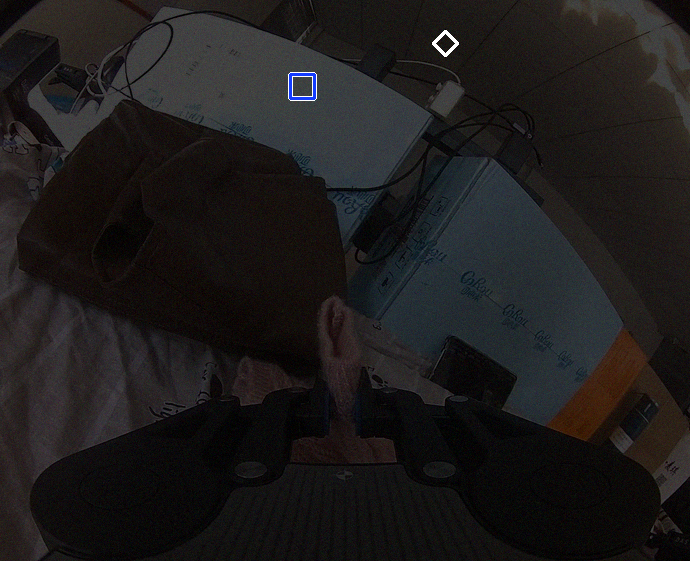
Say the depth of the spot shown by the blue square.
0.319 meters
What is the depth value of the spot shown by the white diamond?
2.251 meters
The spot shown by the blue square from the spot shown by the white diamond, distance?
3.072 meters
